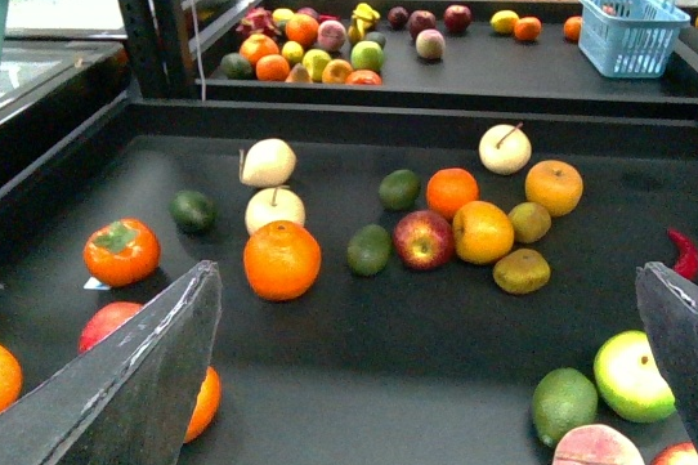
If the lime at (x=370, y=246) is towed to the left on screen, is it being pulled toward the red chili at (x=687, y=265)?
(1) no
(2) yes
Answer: 1
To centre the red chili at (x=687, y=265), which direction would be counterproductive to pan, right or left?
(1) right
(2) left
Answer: 2
